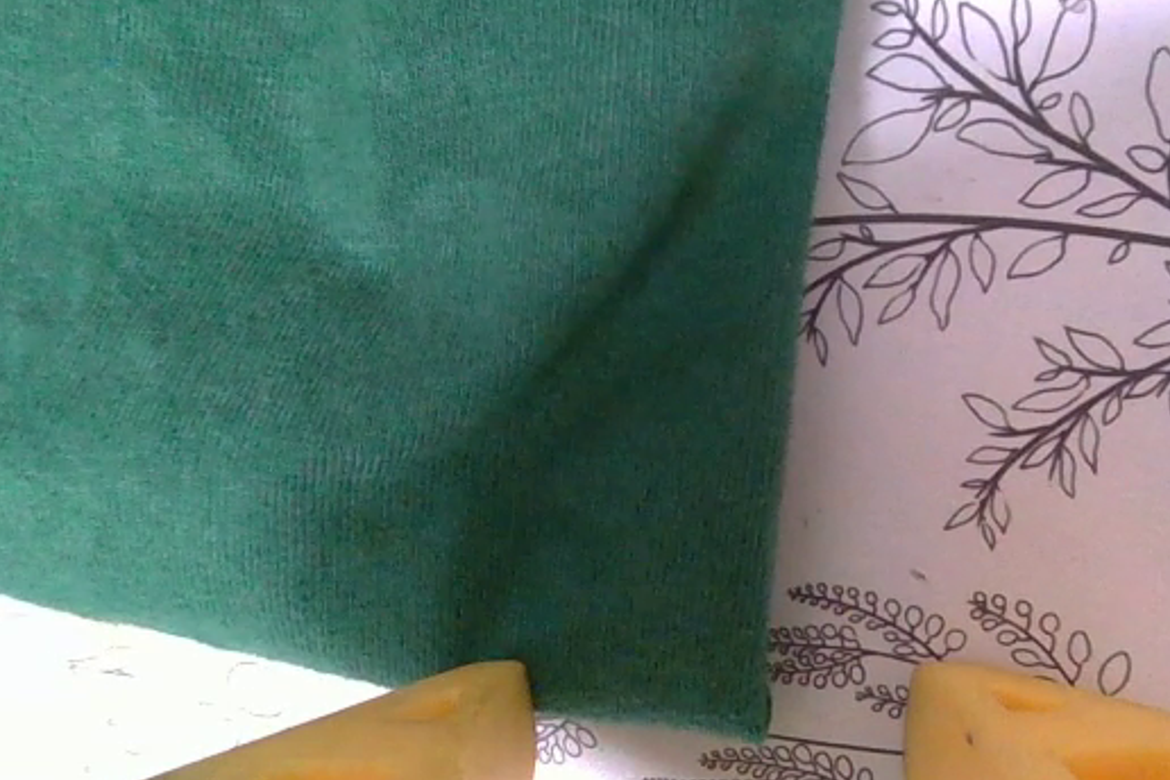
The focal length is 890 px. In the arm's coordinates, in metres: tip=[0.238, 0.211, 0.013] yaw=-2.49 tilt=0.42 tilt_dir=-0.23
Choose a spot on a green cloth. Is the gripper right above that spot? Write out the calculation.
Green cloth: at (402, 130)
Spot straight below the gripper: (725, 699)
Gap right in the picture ≈ -0.032 m
Gap up in the picture ≈ 0.060 m
Picture right, in the arm's axes = (cos(yaw), sin(yaw)) = (cos(-2.49), sin(-2.49)) = (-0.795, -0.606)
Picture up, in the arm's axes = (-sin(yaw), cos(yaw)) = (0.606, -0.795)
Move = gap right × picture right + gap up × picture up = -0.032 × (-0.795, -0.606) + 0.060 × (0.606, -0.795) = (0.062, -0.028) m
New position = tip + move = (0.238, 0.211) + (0.062, -0.028) = (0.300, 0.183) m
Length of the move = √(0.062² + (-0.028)²) = 0.068 m
Lined up (within 0.02 m)? 0.068 ≥ 0.02, so no
